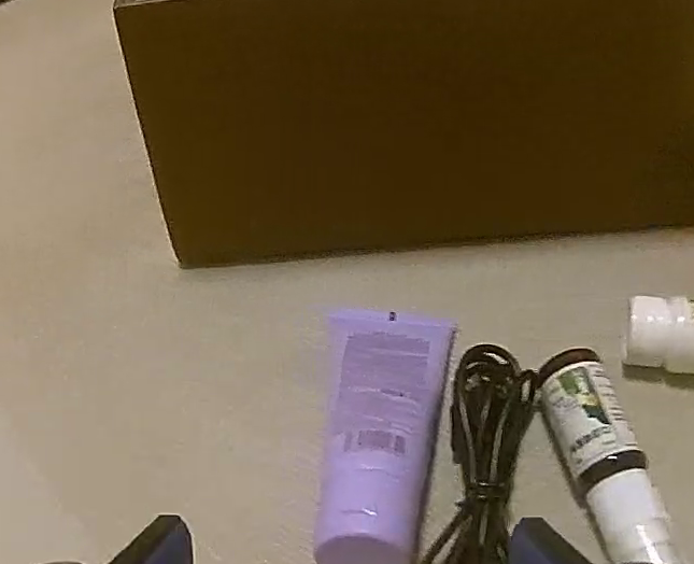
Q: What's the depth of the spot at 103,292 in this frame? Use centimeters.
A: 32.4
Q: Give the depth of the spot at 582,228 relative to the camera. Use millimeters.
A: 329
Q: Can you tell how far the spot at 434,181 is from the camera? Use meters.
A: 0.305
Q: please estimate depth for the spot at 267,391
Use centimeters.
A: 28.4
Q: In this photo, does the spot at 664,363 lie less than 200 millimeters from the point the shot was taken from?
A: nope
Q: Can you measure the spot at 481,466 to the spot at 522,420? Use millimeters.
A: 26
